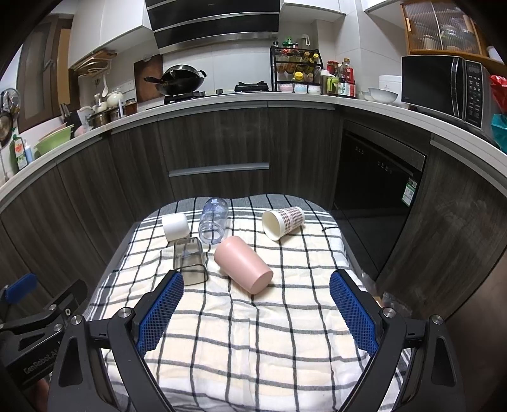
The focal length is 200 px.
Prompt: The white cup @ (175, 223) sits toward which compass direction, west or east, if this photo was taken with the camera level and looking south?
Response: east

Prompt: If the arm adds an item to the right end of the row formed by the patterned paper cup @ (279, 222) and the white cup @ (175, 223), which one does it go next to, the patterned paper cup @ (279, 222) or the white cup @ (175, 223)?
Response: the patterned paper cup

